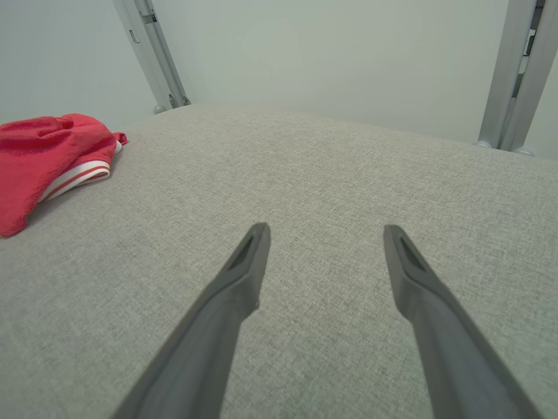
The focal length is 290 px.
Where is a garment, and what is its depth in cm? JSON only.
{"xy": [31, 157], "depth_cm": 25.5}
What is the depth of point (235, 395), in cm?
12.1
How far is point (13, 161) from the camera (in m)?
0.249
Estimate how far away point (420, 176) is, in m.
0.228
